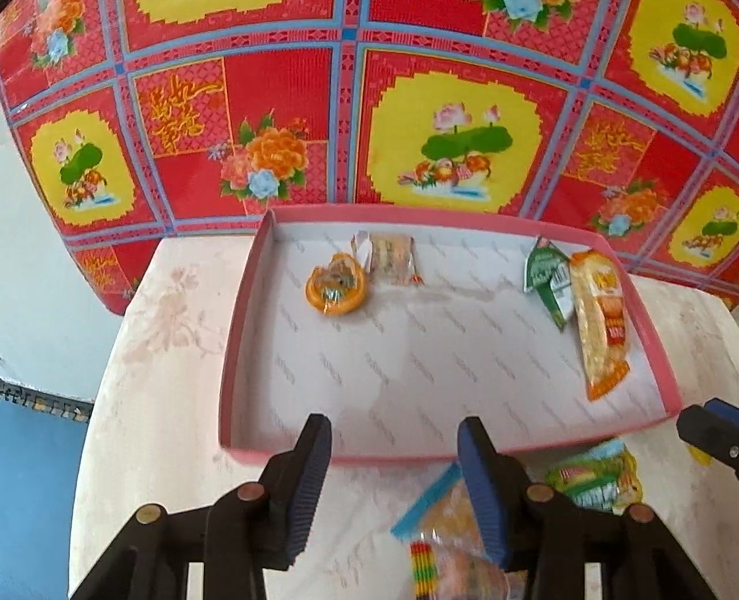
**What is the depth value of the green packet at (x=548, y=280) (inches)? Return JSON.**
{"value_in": 9}

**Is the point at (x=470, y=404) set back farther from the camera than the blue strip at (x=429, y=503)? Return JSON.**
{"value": true}

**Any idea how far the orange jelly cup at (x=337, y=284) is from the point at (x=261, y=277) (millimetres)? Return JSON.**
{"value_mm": 54}

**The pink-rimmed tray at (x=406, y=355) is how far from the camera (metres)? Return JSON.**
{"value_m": 0.21}

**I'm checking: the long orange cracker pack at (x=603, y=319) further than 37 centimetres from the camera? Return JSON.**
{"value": false}

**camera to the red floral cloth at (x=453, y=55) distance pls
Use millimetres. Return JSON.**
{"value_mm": 165}

